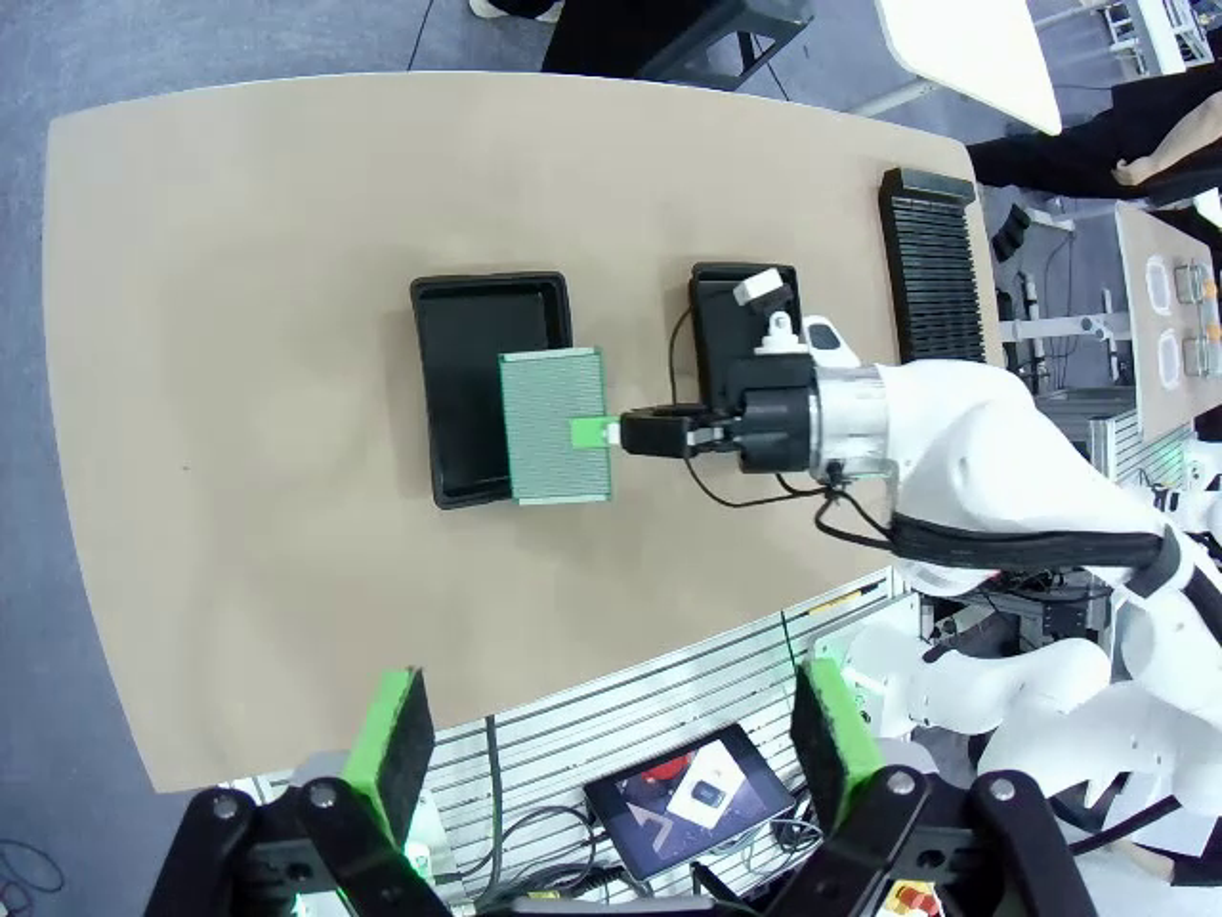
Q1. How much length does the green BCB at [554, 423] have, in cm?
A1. I make the green BCB at [554, 423] about 11.8 centimeters.

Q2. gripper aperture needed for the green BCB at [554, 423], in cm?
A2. It measures about 8.2 centimeters.

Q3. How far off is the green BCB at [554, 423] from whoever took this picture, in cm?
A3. I'd estimate 52.6 centimeters.

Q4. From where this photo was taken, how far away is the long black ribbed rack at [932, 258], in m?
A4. 0.835 meters, roughly.

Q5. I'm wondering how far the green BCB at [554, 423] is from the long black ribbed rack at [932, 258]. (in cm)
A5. It's about 62.2 centimeters.

